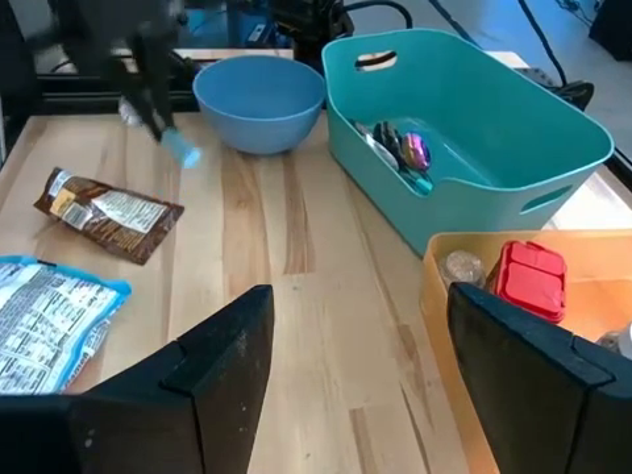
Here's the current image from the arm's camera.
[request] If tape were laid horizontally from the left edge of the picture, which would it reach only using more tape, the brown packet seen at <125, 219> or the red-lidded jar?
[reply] the red-lidded jar
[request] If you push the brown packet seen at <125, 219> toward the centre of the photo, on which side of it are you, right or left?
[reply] left
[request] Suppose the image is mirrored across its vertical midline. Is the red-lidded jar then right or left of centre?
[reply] left
